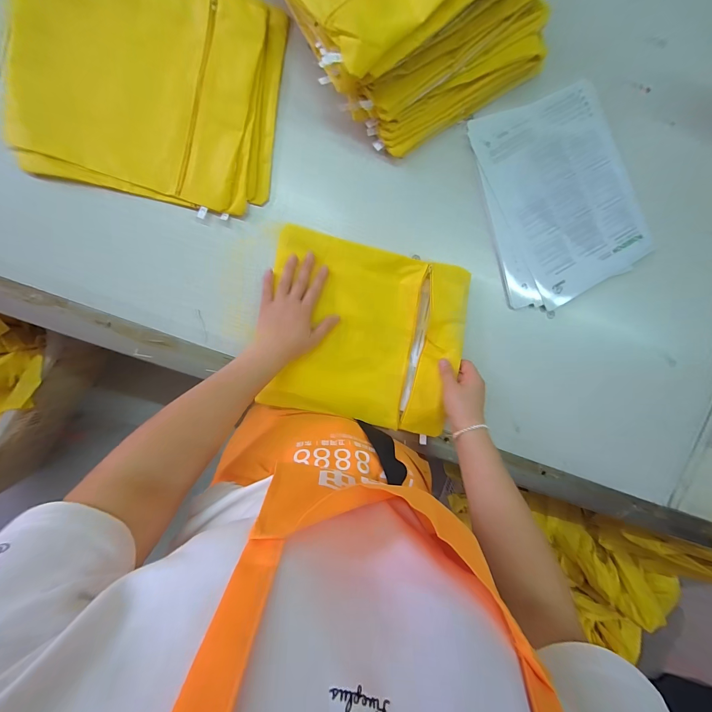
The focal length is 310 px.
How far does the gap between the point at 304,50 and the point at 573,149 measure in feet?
1.372

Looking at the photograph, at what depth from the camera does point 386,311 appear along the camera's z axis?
463 mm

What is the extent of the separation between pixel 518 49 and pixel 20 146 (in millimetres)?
673

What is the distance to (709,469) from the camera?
0.555m

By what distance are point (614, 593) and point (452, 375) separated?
38.09 inches

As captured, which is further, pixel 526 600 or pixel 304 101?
pixel 304 101

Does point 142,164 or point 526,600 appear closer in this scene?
point 526,600

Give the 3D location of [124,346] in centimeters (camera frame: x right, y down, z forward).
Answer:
(-33.4, -1.4, 44.0)

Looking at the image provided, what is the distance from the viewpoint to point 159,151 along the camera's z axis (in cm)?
41.7

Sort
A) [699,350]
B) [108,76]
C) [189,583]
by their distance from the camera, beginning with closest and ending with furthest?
1. [189,583]
2. [108,76]
3. [699,350]

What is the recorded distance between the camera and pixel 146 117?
41.1 centimetres

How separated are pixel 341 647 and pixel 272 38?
25.63 inches

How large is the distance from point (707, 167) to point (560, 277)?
0.364 m

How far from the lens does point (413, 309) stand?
18.15 inches

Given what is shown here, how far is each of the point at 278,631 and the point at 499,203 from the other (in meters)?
0.549

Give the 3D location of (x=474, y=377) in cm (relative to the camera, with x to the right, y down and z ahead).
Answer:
(17.0, 3.1, 43.9)

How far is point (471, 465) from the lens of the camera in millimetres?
385

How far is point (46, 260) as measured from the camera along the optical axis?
1.388 feet

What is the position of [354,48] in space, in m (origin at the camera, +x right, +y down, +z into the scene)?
(-0.002, -0.340, 0.339)

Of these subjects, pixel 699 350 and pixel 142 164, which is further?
pixel 699 350

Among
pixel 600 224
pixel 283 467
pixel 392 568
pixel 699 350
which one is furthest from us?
pixel 699 350

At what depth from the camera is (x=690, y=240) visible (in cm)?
57.3

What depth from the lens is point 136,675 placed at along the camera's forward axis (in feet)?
0.424
